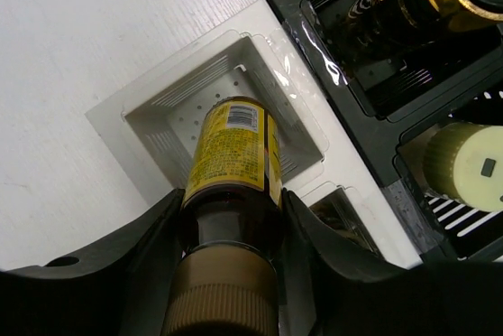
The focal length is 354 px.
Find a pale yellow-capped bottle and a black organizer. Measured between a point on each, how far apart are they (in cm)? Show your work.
Pale yellow-capped bottle: pixel (478, 166), depth: about 18.5 cm
Black organizer: pixel (384, 108), depth: about 18.7 cm
Difference in the image plane: about 5.8 cm
Depth difference = 18.7 - 18.5 = 0.2 cm
Total distance = sqrt(difference in the image plane^2 + depth difference^2) = sqrt(5.8^2 + 0.2^2) = 5.8 cm
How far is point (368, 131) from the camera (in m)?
0.182
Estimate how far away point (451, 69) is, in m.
0.188
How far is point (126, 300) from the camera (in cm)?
7.6
